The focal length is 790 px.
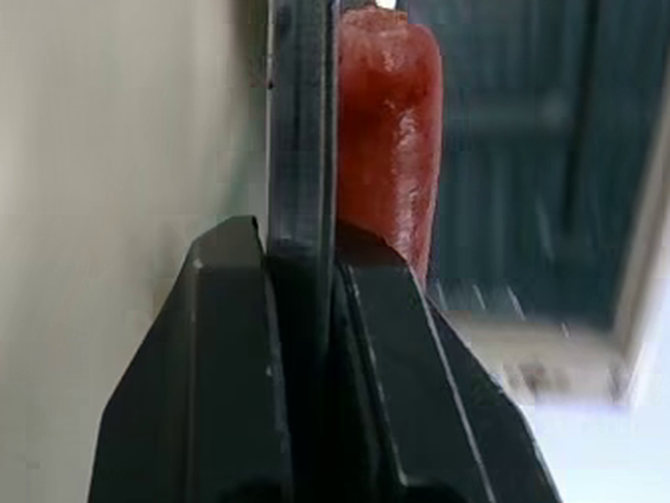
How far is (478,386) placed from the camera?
0.224 feet

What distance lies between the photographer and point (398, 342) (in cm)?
6.8

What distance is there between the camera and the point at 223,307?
68 millimetres

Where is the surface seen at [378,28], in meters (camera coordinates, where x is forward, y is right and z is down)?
(0.104, 0.006, -0.030)

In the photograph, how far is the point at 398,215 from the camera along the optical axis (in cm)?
11.0

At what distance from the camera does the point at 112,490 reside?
60mm

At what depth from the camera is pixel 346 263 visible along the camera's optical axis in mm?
76

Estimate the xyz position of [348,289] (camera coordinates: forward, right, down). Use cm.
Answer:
(7.3, 0.1, 0.3)

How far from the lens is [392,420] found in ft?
0.205

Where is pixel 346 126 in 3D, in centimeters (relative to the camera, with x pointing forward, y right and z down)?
(10.2, 0.1, -1.6)

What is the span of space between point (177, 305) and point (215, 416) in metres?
0.014

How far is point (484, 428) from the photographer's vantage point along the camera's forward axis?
6.5 centimetres

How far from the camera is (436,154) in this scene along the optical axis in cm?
11.1
